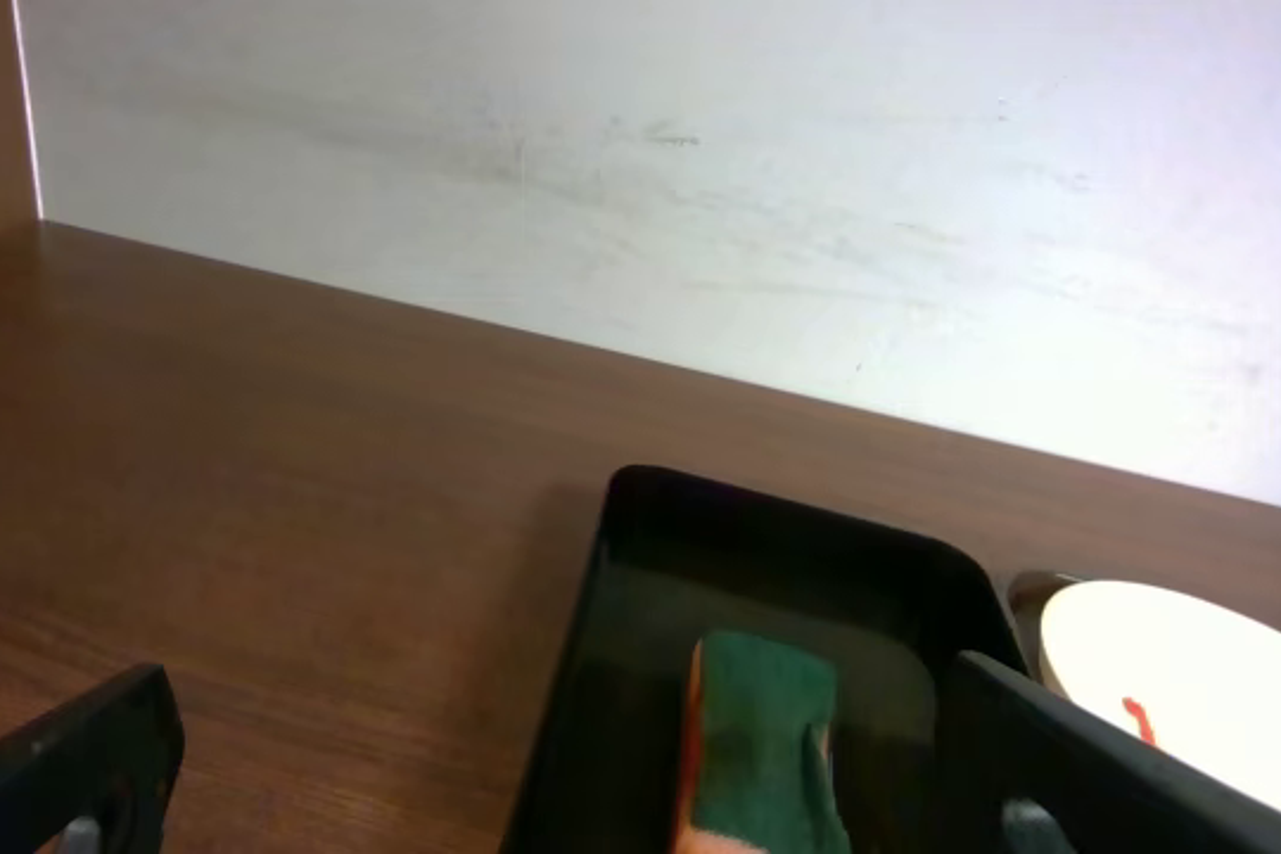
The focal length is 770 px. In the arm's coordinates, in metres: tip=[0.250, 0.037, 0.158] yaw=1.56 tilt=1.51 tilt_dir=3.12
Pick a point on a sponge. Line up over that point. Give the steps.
Sponge: at (755, 779)
Where the gripper would land: below the picture
Offset right in the picture ≈ 0.093 m
Offset up in the picture ≈ 0.104 m
Picture right, in the arm's axes = (cos(yaw), sin(yaw)) = (cos(1.56), sin(1.56)) = (0.011, 1.000)
Picture up, in the arm's axes = (-sin(yaw), cos(yaw)) = (-1.000, 0.011)
Move = offset right · picture right + offset up · picture up = 0.093 · (0.011, 1.000) + 0.104 · (-1.000, 0.011) = (-0.103, 0.094) m
New position = tip + move = (0.250, 0.037) + (-0.103, 0.094) = (0.147, 0.131) m
Length of the move = √((-0.103)² + 0.094²) = 0.139 m
Lined up before moving (within 0.02 m)? 0.139 ≥ 0.02, so no
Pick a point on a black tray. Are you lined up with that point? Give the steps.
Black tray: at (717, 556)
Where the gripper would land: below the picture
Offset right in the picture ≈ 0.112 m
Offset up in the picture ≈ 0.257 m
Picture right, in the arm's axes = (cos(yaw), sin(yaw)) = (cos(1.56), sin(1.56)) = (0.011, 1.000)
Picture up, in the arm's axes = (-sin(yaw), cos(yaw)) = (-1.000, 0.011)
Move = offset right · picture right + offset up · picture up = 0.112 · (0.011, 1.000) + 0.257 · (-1.000, 0.011) = (-0.256, 0.115) m
New position = tip + move = (0.250, 0.037) + (-0.256, 0.115) = (-0.006, 0.152) m
Length of the move = √((-0.256)² + 0.115²) = 0.281 m
Lined up (within 0.02 m)? 0.281 ≥ 0.02, so no
